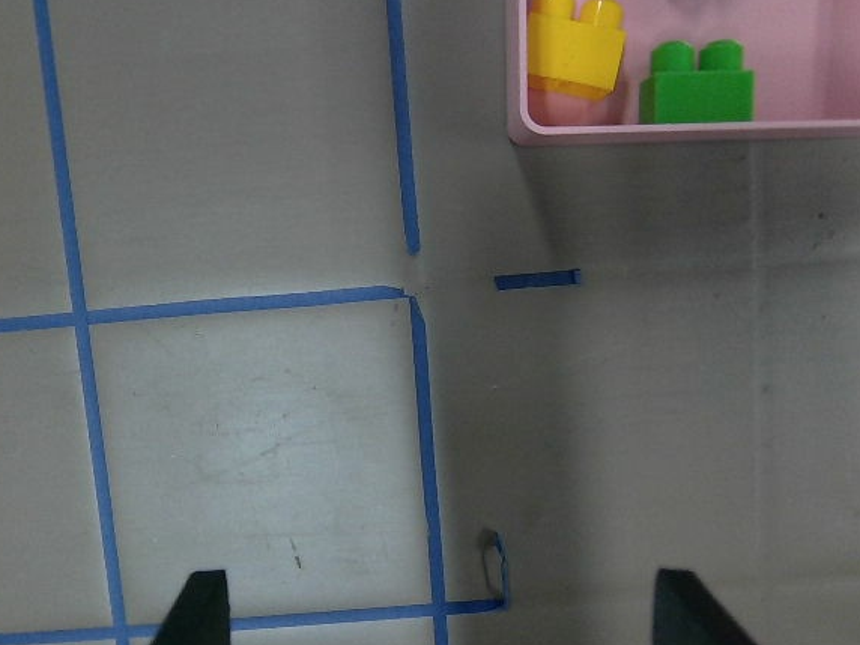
gripper to the yellow block at pixel 573,53 move?? left right up down fwd back

101 millimeters right, 201 millimeters up, 310 millimeters forward

depth from camera for the green block at pixel 680,93

about 446 millimeters

Side offset from my fingertips to the green block at pixel 680,93?

170 millimeters right

In this wrist-cam shot, should you move up or down to point straight at the green block at pixel 680,93?

up

